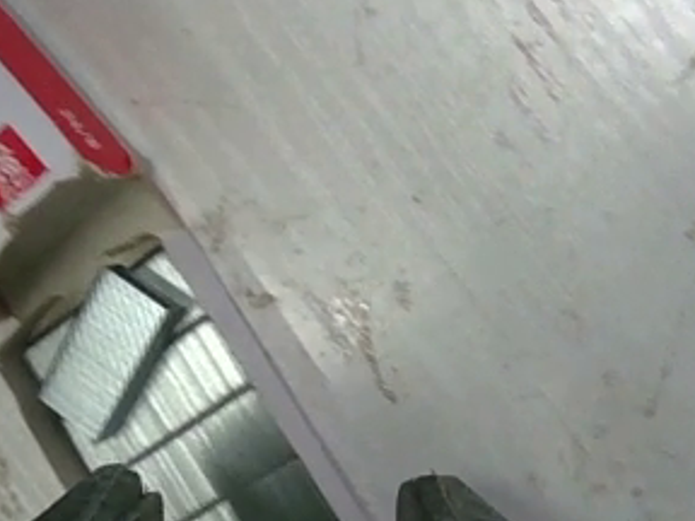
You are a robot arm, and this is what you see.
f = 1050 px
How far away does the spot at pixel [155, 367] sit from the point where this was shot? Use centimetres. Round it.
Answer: It's roughly 16 centimetres from the lens.
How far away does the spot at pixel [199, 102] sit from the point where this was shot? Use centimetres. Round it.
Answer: It's roughly 17 centimetres from the lens.
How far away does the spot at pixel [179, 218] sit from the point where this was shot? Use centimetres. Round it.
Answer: It's roughly 17 centimetres from the lens.
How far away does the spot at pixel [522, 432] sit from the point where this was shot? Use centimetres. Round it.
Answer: It's roughly 16 centimetres from the lens.
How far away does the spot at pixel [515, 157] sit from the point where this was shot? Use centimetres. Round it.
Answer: It's roughly 15 centimetres from the lens.
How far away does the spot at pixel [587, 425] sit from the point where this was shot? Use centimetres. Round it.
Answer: It's roughly 15 centimetres from the lens.
